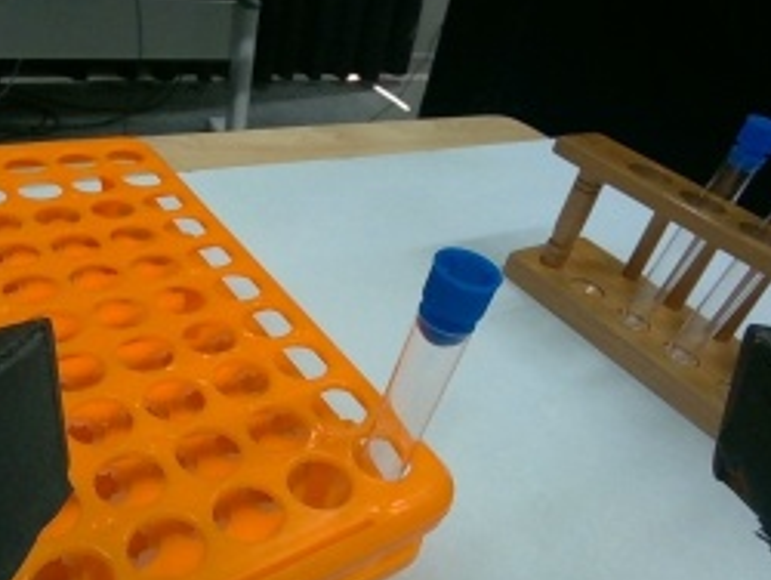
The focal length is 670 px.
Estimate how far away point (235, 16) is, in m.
1.70
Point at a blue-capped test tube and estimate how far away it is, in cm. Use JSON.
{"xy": [464, 279], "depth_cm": 15.7}
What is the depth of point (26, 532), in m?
0.08
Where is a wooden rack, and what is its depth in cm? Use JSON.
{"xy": [565, 269], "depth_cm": 37.7}
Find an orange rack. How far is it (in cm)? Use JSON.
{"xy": [232, 522], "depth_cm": 17.5}
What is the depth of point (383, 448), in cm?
18.5
